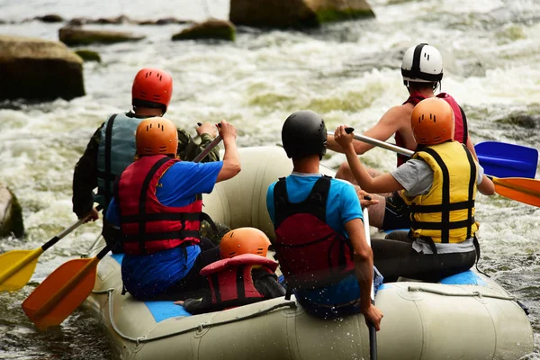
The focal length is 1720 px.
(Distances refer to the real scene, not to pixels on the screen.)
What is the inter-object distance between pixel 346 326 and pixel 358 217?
0.60 m

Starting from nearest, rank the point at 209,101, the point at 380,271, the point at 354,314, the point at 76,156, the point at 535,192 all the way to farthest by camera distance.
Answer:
1. the point at 354,314
2. the point at 380,271
3. the point at 535,192
4. the point at 76,156
5. the point at 209,101

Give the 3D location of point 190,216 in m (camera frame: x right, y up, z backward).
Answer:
(-0.38, -0.17, -8.17)

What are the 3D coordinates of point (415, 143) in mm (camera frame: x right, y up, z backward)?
(760, 191, -8969)

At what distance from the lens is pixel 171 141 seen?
8008 millimetres

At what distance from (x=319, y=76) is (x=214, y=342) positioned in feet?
50.3

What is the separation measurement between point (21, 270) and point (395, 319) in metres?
3.78

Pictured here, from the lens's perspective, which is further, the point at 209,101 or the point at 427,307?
the point at 209,101

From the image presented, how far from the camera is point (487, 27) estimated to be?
88.5 ft

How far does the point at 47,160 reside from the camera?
17.8 m

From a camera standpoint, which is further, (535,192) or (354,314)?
(535,192)

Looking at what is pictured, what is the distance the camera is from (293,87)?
21719mm

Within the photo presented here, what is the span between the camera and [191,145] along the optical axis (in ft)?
30.9

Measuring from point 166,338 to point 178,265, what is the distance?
1.91ft

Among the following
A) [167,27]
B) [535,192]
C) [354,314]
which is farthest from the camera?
[167,27]

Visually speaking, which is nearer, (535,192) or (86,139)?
(535,192)

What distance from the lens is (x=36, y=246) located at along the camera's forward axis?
1374cm

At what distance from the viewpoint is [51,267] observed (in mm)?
12773

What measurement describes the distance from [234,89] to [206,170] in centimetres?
1438

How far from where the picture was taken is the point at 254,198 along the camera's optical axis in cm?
1093

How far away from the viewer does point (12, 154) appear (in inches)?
712

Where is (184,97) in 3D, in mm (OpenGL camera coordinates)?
(-1111, 1065, -22172)

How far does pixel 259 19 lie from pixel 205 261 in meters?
21.9
